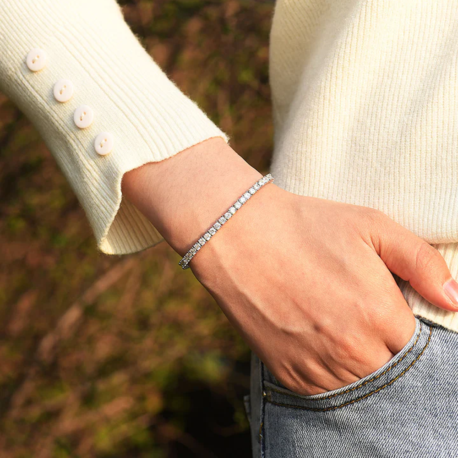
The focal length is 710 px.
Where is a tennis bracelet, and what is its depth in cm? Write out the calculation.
Pixel: (223, 220)
Opposite edges: (180, 264), (269, 173)
Apparent span = √((269 − 180)² + (264 − 173)²) = 127 px
Real span ≈ 6.0 cm
Depth = focal length × real span / apparent span = 710 × 6.0 / 127 = 33.5 cm
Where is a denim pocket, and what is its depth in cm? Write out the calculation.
Pixel: (357, 386)
Opposite edges: (266, 401), (429, 340)
Apparent span = √((429 − 266)² + (401 − 340)²) = 174 px
Real span ≈ 8.0 cm
Depth = focal length × real span / apparent span = 710 × 8.0 / 174 = 32.6 cm
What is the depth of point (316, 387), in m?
0.333
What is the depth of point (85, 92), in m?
0.348
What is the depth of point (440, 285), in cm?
32.4
